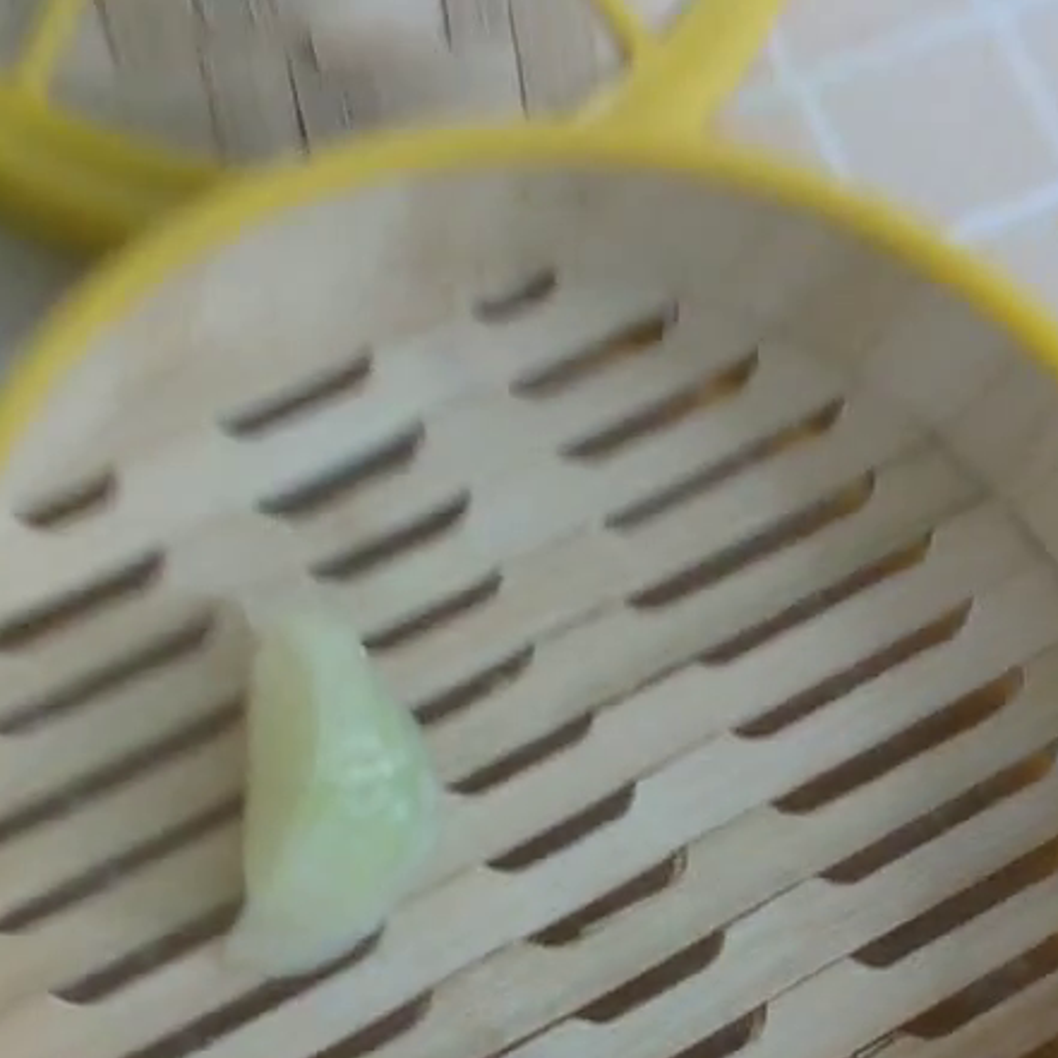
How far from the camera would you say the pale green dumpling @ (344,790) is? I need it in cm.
roughly 31.6 centimeters
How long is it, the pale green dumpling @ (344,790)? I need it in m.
roughly 0.050 meters
